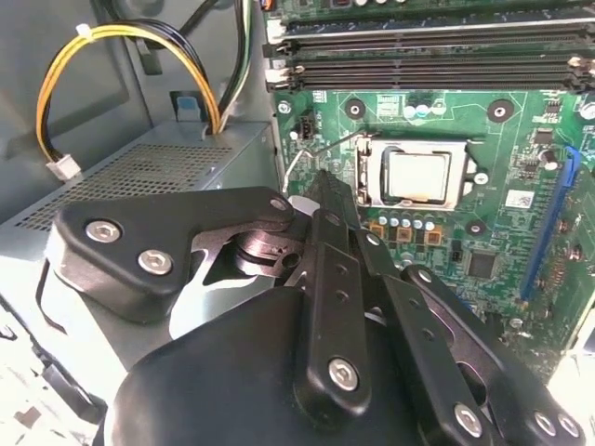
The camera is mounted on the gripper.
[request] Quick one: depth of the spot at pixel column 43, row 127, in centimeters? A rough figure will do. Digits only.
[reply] 19
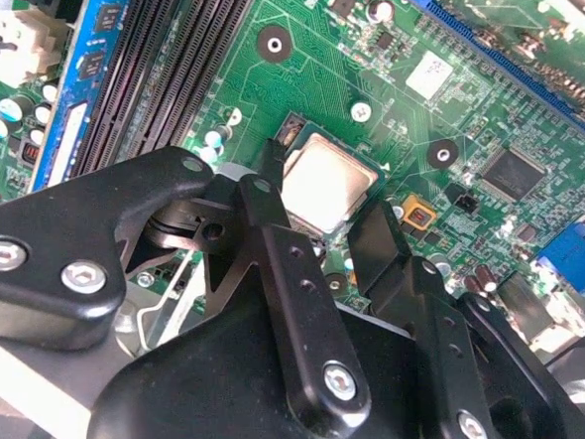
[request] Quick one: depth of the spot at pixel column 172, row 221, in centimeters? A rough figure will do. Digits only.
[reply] 10
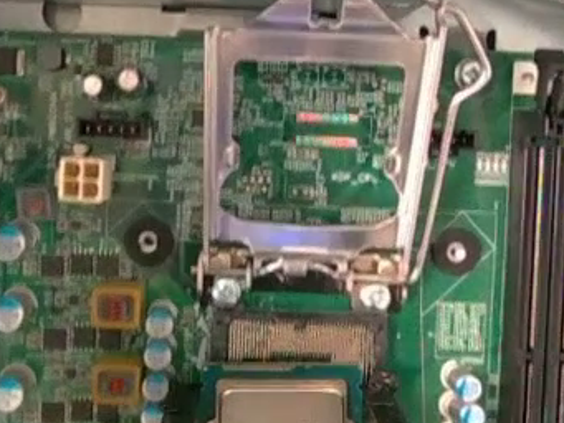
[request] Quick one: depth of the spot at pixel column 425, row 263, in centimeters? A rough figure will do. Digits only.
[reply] 16
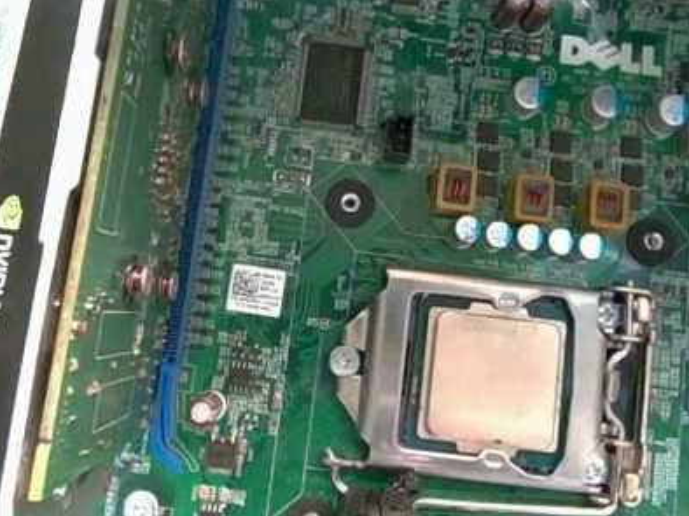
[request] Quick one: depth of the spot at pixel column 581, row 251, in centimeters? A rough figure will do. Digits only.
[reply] 16
